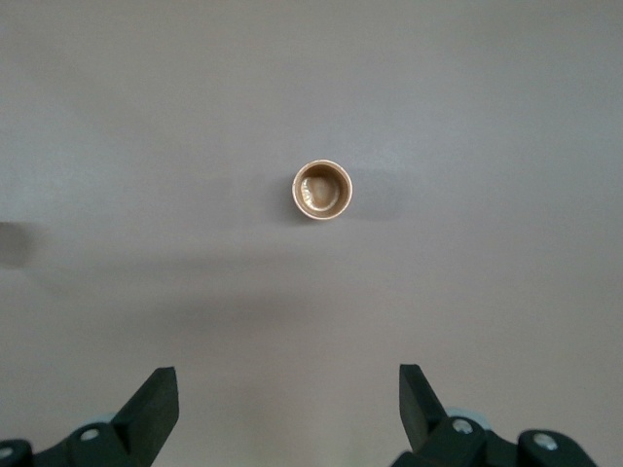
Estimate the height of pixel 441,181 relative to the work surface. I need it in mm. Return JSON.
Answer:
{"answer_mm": 0}
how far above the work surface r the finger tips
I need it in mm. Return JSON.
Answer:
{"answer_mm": 483}
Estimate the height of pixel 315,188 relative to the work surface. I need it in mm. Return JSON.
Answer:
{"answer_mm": 20}
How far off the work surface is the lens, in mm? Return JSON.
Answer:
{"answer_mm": 639}
